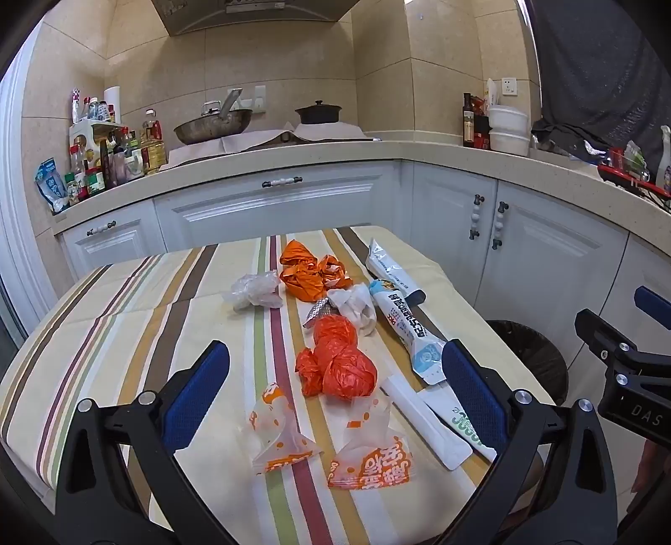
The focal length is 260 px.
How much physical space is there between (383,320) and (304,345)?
0.088 metres

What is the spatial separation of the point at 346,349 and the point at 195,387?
4.91 inches

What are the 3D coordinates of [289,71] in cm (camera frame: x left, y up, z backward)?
(22.9, 97.1, -96.6)

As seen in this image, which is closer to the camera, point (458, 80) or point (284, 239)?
point (284, 239)

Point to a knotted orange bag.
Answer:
(339,362)

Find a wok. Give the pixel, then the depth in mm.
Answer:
(214,125), 689 mm

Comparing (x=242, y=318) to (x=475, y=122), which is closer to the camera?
(x=242, y=318)

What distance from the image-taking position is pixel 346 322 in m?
0.219

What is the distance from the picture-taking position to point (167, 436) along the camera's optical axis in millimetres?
51

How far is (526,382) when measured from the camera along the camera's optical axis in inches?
6.74

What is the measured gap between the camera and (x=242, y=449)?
0.478 feet

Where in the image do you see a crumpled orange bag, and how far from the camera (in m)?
(312, 270), 0.310 m

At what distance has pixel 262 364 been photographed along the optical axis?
0.223 meters

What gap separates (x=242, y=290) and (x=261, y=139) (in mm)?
585

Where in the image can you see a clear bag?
(253,289)

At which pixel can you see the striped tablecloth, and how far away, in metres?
(125, 310), 0.298 metres

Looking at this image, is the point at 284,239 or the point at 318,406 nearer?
the point at 318,406

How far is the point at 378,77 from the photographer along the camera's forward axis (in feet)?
3.025

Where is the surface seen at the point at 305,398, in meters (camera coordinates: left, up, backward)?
(0.025, -0.103, -0.190)

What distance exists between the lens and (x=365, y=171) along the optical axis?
30.67 inches

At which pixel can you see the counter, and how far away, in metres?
[461, 157], 0.542 metres

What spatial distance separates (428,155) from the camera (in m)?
0.657

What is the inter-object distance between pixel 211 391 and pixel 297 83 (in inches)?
52.92
